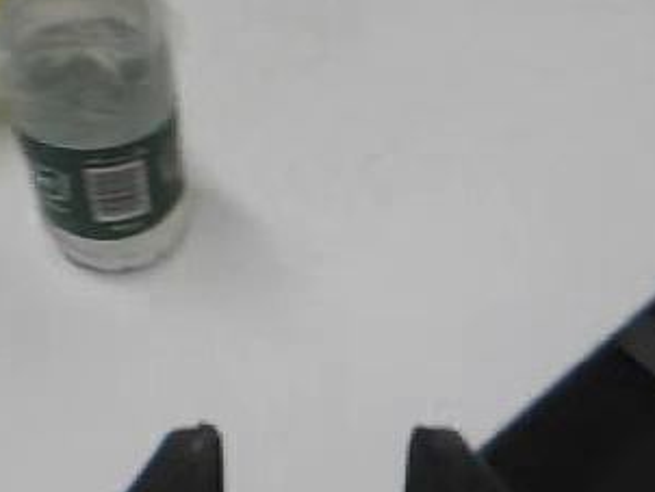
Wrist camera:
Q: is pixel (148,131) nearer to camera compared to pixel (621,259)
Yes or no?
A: yes
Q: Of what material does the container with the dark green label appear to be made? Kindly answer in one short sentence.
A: It appears to be made of clear plastic.
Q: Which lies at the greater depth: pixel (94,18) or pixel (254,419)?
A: pixel (254,419)
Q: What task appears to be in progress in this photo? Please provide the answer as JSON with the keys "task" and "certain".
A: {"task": "possibly approaching a bottle on a white surface with a gripper", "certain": false}
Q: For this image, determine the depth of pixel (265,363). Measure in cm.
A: 40.7cm
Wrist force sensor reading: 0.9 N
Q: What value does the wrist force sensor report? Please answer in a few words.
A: 0.9 N
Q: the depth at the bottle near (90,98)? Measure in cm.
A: 34.6cm
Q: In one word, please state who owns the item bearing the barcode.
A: Unknown
